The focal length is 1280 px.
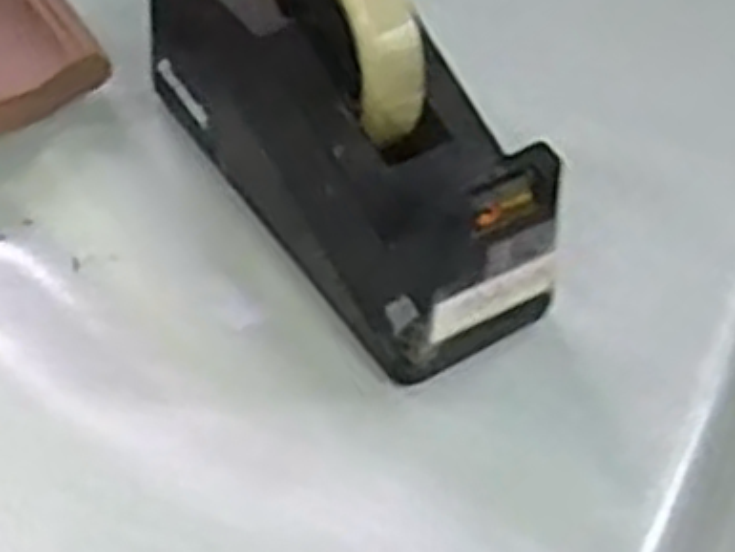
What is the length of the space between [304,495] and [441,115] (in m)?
0.154

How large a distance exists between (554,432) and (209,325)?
139 mm

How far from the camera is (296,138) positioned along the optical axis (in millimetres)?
492

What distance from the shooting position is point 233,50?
505mm

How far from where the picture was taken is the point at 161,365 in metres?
0.484

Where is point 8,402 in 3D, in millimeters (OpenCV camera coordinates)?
(-132, 47, 469)

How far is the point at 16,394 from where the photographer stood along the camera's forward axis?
471 millimetres

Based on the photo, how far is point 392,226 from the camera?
1.530 feet

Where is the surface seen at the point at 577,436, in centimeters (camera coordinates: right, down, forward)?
(8.0, 6.1, 49.2)

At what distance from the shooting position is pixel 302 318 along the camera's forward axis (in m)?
0.514

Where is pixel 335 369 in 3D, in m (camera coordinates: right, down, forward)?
(-0.013, 0.037, 0.504)

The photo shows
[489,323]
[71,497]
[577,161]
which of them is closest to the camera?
[71,497]

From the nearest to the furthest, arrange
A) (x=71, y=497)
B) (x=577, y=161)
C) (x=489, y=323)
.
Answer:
(x=71, y=497) → (x=489, y=323) → (x=577, y=161)

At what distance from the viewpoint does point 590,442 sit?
0.491 meters

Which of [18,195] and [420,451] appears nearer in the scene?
[420,451]

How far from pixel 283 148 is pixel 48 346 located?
11.9 centimetres

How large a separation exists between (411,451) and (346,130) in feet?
0.401

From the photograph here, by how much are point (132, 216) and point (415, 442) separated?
157mm

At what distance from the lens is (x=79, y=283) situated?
51.0cm

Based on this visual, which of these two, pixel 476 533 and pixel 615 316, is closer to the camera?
pixel 476 533

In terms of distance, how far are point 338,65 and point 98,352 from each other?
142mm

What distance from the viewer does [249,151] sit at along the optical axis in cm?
52.6

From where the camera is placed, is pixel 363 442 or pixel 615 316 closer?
pixel 363 442
